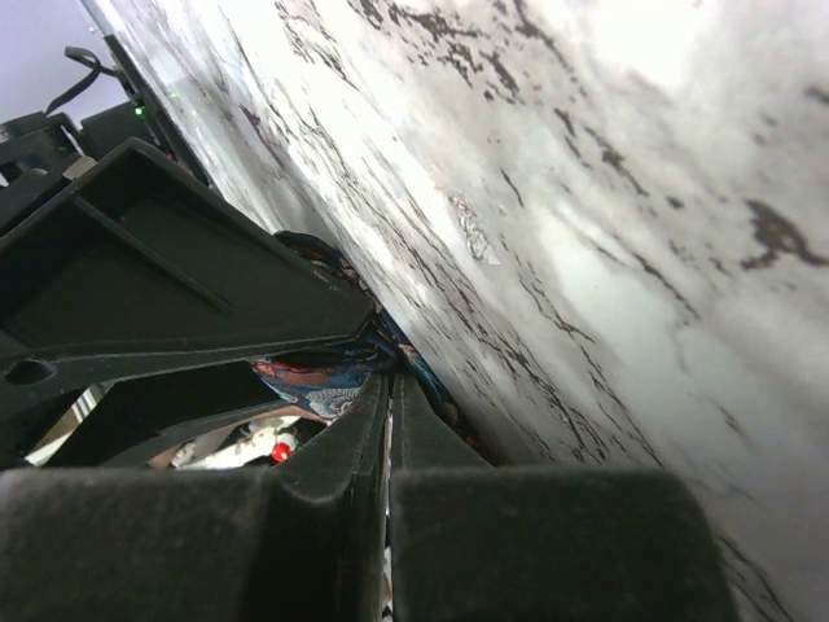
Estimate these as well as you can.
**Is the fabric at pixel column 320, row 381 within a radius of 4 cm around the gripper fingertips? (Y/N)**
Y.

